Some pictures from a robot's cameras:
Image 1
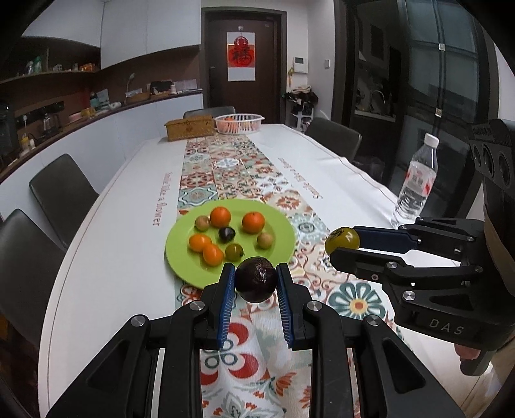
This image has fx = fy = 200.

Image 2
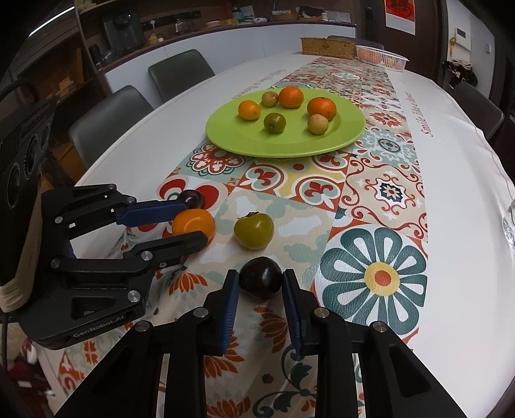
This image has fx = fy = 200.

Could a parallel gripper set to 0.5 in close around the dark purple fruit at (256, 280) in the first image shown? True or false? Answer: False
